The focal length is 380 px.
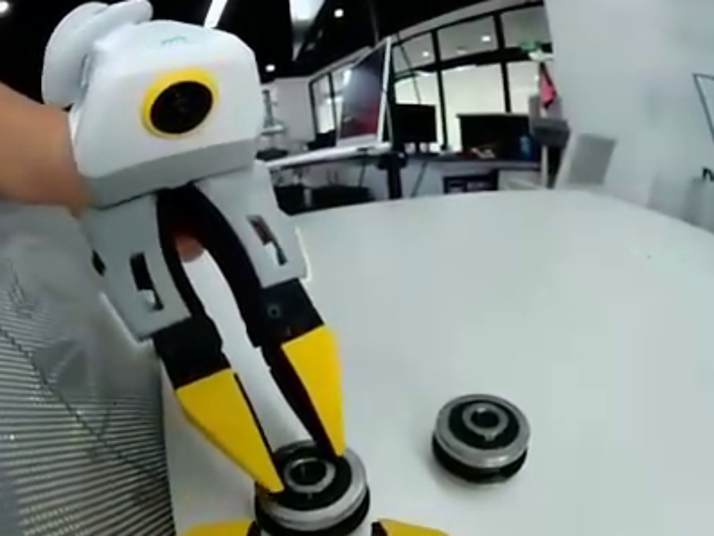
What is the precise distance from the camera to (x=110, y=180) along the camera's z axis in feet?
0.37

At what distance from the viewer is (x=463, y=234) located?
1.640 feet

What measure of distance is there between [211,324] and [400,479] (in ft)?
0.32

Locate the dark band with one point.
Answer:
(317, 517)

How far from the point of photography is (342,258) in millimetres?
417

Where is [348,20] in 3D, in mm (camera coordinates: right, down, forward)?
(-17, -2906, 3761)

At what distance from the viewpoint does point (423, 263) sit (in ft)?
1.28

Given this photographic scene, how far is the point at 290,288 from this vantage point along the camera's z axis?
0.464ft

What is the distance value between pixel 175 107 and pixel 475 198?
2.465 feet

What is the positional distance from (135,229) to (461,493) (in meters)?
0.16

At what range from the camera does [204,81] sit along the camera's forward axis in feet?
0.37

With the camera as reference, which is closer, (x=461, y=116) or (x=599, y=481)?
(x=599, y=481)

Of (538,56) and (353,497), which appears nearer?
(353,497)

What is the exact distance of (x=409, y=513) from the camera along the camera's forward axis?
12.1 centimetres

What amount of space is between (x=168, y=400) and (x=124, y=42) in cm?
18.7

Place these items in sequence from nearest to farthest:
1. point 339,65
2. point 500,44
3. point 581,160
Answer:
point 581,160
point 500,44
point 339,65

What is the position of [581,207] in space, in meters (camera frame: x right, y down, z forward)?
(0.513, -0.156, 0.757)

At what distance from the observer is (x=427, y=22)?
3.42 metres
